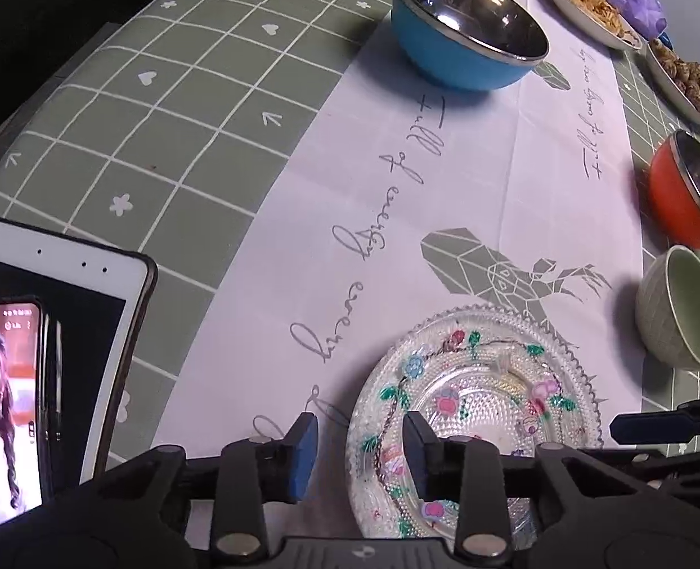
Locate an orange bowl and estimate the distance from the camera (mm).

(695, 194), 276 millimetres

Locate a tablet and estimate the distance from the camera (mm).

(40, 352), 155 millimetres

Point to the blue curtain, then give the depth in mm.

Not found

Point to the white runner, then give the depth in mm.

(473, 183), 282 millimetres

